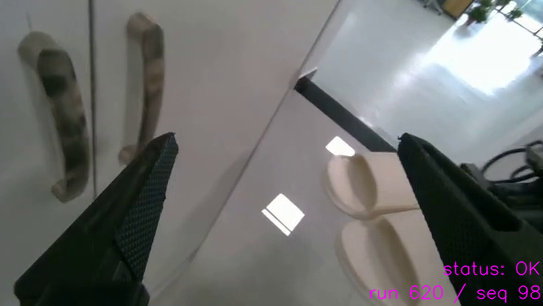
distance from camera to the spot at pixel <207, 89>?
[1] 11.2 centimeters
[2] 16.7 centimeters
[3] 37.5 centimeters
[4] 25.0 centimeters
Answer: 4
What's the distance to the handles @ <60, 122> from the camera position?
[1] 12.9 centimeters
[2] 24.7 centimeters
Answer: 1
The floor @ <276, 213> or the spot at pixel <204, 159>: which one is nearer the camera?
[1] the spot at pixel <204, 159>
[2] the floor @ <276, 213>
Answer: 1
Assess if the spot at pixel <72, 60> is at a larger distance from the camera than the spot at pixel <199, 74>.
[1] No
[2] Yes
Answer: 1
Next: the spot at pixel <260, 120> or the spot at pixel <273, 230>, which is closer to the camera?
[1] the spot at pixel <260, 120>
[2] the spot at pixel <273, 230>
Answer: 1
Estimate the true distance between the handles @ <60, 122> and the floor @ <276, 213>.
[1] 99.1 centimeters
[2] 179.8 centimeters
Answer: 1
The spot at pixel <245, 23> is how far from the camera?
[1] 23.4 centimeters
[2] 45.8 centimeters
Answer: 1
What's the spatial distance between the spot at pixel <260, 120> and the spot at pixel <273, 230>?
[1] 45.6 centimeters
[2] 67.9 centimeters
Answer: 2
